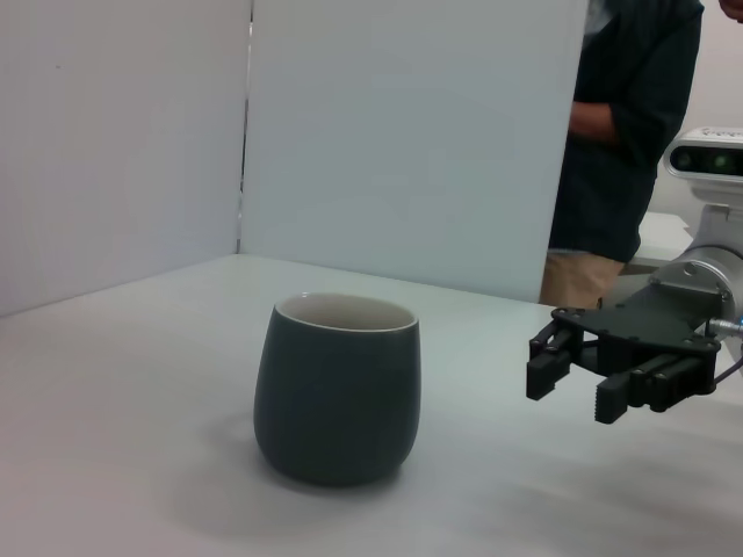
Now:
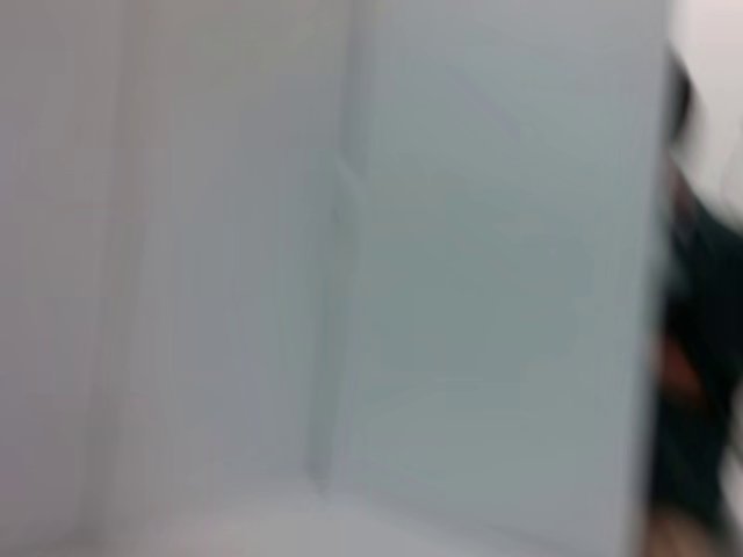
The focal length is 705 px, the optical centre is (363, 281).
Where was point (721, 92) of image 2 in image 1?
out of view
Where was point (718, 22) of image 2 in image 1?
out of view
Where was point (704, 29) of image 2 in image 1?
out of view
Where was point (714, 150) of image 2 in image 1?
out of view
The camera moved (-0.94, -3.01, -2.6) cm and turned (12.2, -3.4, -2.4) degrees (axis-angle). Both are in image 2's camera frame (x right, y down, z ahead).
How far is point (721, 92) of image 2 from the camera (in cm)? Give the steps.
Same point in image 1: out of view, so can't triangulate
Depth ≈ 119.4 cm
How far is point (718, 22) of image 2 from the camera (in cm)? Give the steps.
Same point in image 1: out of view, so can't triangulate
Depth ≈ 120.2 cm
